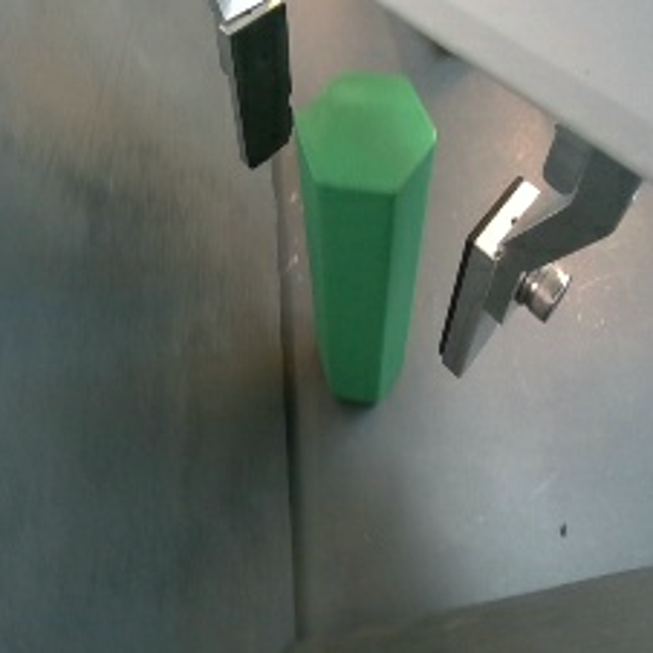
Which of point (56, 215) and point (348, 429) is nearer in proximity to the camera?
point (56, 215)

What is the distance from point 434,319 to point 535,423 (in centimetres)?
5.7

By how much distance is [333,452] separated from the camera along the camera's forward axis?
195 mm

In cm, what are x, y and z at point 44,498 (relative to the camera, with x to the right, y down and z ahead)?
(-7.5, 3.5, 12.1)

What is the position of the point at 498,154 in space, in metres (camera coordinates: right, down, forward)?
(0.102, -0.076, 0.263)

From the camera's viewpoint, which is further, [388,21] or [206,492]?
[388,21]

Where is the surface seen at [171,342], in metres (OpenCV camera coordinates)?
(-0.057, 0.004, 0.166)

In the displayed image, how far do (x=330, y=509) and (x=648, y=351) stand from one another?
0.16 meters

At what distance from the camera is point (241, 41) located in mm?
126

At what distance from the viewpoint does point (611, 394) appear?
199mm

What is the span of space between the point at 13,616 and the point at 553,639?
0.503 ft

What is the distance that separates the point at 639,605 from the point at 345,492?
4.21 inches

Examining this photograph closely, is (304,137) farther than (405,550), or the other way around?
(405,550)

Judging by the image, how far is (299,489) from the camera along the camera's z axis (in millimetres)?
189

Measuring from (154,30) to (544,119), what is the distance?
22.7 centimetres

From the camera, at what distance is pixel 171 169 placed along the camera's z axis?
196 mm

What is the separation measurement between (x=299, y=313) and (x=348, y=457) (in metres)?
0.06

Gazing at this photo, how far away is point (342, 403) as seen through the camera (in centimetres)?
20.4

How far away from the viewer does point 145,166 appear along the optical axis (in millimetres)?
186

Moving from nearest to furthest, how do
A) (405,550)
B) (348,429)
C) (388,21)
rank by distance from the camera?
(405,550) → (348,429) → (388,21)

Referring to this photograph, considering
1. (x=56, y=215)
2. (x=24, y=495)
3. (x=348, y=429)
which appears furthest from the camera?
(x=348, y=429)

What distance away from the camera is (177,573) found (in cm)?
13.9

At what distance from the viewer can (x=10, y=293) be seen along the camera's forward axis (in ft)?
0.43
